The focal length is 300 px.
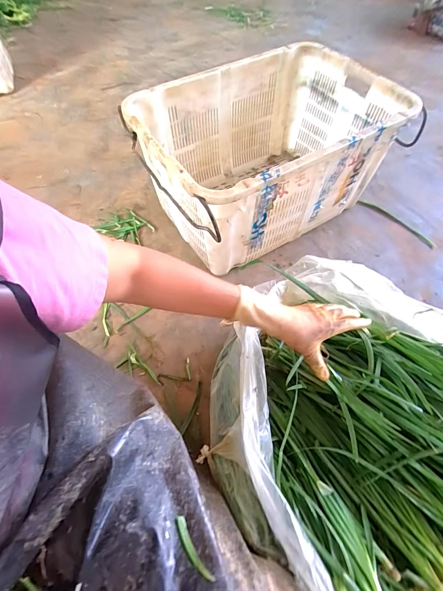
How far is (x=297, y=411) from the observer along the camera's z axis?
54.1 cm

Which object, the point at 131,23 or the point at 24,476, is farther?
the point at 131,23

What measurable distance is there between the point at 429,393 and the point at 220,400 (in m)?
0.330

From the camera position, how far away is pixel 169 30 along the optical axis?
105.8 centimetres

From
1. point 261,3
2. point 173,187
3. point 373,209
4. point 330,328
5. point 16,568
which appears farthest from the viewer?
point 261,3

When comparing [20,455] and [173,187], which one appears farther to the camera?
[173,187]

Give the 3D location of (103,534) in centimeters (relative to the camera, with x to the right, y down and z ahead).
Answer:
(-12.0, 24.3, 30.4)

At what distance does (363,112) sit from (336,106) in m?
0.091

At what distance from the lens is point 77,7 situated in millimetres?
1067

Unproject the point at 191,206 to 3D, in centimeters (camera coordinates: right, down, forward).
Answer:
(-6.9, -20.6, 69.4)

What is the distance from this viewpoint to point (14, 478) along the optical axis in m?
0.232

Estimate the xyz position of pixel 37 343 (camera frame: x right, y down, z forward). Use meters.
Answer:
(-0.146, 0.038, 0.238)

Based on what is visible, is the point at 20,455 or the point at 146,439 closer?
the point at 20,455

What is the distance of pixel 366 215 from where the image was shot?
0.972m

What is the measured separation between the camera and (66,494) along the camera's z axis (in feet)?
0.996

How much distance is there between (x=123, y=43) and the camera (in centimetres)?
109.9

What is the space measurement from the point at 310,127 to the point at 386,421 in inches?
35.47

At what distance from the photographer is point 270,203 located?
0.694m

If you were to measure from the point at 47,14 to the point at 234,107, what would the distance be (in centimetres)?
97.9

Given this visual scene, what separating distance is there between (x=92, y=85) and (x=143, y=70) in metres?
0.209

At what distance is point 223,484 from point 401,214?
3.130ft

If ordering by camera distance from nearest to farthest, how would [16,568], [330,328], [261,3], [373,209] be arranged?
[16,568] → [330,328] → [373,209] → [261,3]

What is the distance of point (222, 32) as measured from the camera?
1139mm
